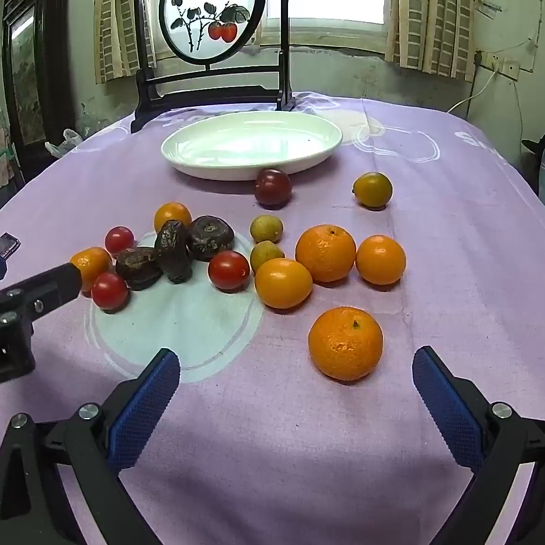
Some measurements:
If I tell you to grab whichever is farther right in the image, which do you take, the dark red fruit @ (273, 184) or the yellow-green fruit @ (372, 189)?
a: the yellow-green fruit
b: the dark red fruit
a
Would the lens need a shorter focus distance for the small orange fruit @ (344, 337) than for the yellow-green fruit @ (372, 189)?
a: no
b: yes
b
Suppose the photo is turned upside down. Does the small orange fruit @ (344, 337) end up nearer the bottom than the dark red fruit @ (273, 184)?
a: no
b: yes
a
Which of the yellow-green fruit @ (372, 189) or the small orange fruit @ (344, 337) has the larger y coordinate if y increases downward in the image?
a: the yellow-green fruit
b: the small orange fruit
b
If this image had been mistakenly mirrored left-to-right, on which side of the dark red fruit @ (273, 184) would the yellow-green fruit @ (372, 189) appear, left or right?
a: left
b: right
a
